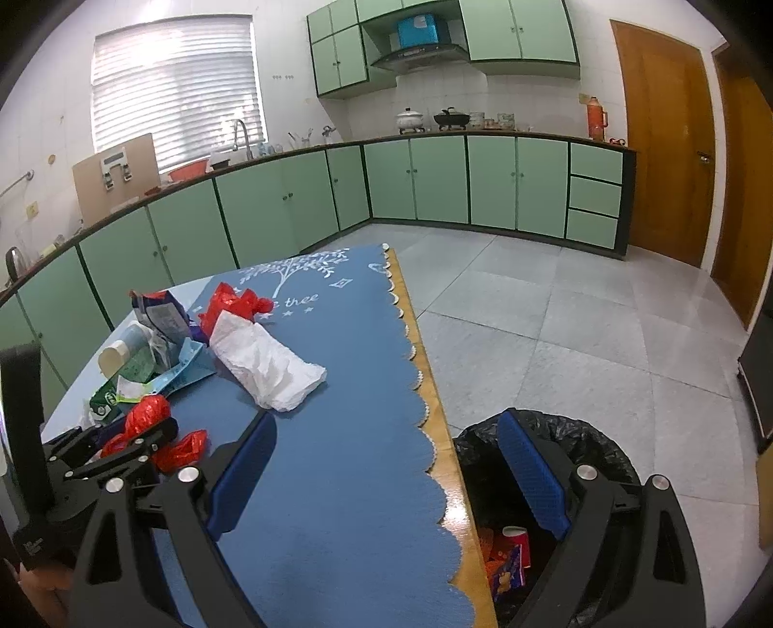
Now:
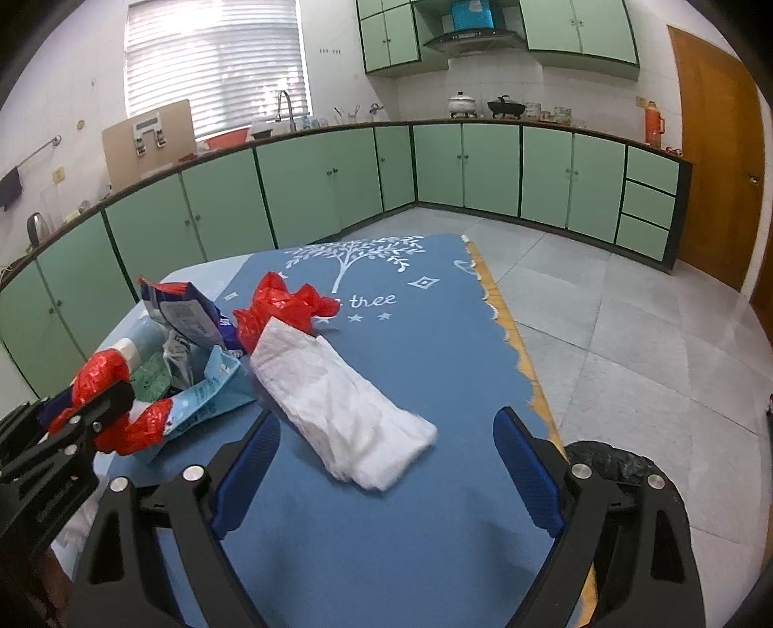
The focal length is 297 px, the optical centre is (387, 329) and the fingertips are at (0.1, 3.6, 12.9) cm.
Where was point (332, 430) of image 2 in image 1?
[256, 371]
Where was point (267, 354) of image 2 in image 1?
[220, 335]
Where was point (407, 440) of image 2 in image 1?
[308, 380]
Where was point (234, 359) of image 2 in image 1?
[198, 343]
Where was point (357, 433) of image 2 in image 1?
[272, 373]
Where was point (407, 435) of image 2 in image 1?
[308, 377]
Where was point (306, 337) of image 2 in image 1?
[245, 321]
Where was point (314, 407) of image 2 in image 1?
[247, 360]
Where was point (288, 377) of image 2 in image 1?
[233, 348]
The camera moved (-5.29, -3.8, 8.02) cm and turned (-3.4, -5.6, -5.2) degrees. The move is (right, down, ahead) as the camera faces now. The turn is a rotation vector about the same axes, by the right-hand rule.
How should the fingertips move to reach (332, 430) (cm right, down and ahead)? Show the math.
In image 1: (256, 371)
Lens distortion: small
Without the rotation = (256, 371) rotated by (3.4, 5.6, 5.2) degrees = (288, 342)
Shift in y = 342 - 430 = -88 px
Pixels from centre = 342 - 329 = 13 px
Depth = (focal length × move down - pixels from centre × move ahead) / shift = (297 × (-3.8) - 13 × 8.02) / (-88) = (-1128.6 - 104.26) / (-88) = -1232.86 / (-88) = 14.0 cm
Right of the camera ≈ -2.7 cm
Down from the camera ≈ 5.0 cm
Offset = (right, down, depth) - fingertips = (-2.7, 5.0, 14.0) - (0.1, 3.6, 12.9) = (-2.8, 1.4, 1.1) cm
Between the fingers? maybe
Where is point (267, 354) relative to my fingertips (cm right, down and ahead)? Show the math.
In image 1: (220, 335)
Lens distortion: noticeable, but triangulation still works here
Without the rotation = (220, 335) rotated by (3.4, 5.6, 5.2) degrees = (257, 304)
Shift in y = 304 - 354 = -50 px
Pixels from centre = 304 - 329 = -25 px
Depth = (focal length × move down - pixels from centre × move ahead) / shift = (297 × (-3.8) - (-25) × 8.02) / (-50) = (-1128.6 - (-200.5)) / (-50) = -928.1 / (-50) = 18.6 cm
Right of the camera ≈ -8.0 cm
Down from the camera ≈ 1.7 cm
Offset = (right, down, depth) - fingertips = (-8.0, 1.7, 18.6) - (0.1, 3.6, 12.9) = (-8.1, -1.9, 5.7) cm
Between the fingers? no
